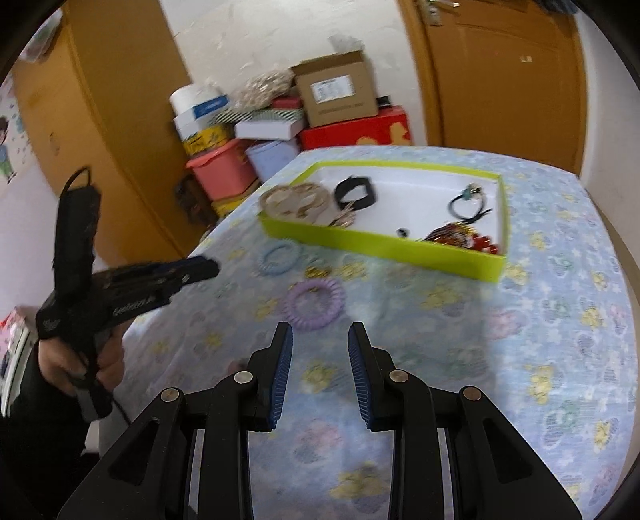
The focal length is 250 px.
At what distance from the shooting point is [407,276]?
0.689ft

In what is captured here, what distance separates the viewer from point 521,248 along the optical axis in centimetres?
18.6

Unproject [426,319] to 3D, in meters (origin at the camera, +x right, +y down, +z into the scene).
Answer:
(0.084, 0.040, 0.176)

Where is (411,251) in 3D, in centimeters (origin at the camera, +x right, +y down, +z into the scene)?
(8.1, -1.5, 20.4)

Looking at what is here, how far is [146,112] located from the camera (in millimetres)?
605

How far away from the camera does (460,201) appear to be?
0.26 m

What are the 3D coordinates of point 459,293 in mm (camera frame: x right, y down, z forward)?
(118, 21, 181)

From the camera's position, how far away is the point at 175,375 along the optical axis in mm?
202

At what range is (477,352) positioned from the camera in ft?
0.47

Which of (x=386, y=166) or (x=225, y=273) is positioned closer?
(x=225, y=273)

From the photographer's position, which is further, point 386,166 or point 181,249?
point 181,249

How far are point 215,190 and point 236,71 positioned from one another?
0.55 m

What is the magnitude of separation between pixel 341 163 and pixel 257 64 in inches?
32.80

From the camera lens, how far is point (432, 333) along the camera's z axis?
16.7 cm

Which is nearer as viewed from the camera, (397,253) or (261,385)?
(261,385)

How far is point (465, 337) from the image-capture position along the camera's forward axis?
15.5cm

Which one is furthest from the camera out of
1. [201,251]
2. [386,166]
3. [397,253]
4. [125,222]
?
[125,222]

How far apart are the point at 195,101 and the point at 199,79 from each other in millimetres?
254

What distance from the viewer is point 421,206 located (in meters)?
0.27

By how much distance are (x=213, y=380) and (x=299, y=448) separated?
101 millimetres

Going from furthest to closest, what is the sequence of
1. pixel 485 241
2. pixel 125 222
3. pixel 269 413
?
pixel 125 222
pixel 485 241
pixel 269 413

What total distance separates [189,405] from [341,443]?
11.1cm

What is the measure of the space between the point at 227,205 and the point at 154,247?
0.34 m
